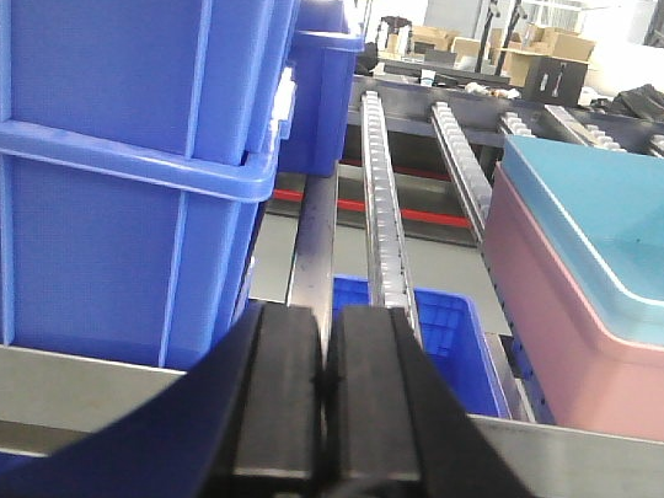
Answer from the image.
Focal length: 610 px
Operator: depth from camera for the point at <96, 146>
(1) 647 millimeters
(2) 319 millimeters
Robot: 2
Operator: Measure how far the point at <579, 282> and the point at <60, 362> are from each other.
(1) 564 millimeters
(2) 876 millimeters
(3) 363 millimeters
(4) 233 millimeters
Robot: 3
Operator: Let me know the depth of the point at <579, 282>.
(1) 442 millimeters
(2) 873 millimeters
Robot: 1
Operator: How far off is the point at <14, 386> from whoever took this picture?
(1) 404 millimeters
(2) 1591 millimeters
(3) 802 millimeters
Robot: 1
Operator: Is the point at <518, 123> more in the foreground than the point at <304, 320>?
(1) No
(2) Yes
Robot: 1
